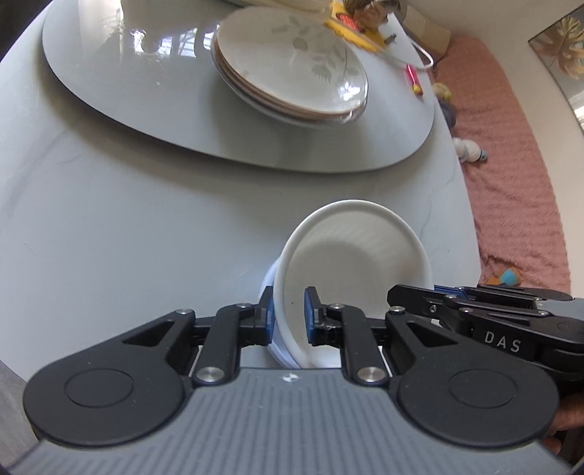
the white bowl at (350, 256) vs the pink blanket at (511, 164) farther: the pink blanket
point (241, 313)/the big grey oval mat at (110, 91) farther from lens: the big grey oval mat at (110, 91)
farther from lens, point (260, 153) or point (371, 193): point (371, 193)
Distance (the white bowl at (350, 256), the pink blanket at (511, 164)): 1479 mm
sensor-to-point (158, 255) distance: 218 mm
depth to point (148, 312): 202 mm
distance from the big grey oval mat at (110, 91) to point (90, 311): 213 mm
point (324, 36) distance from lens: 299 mm
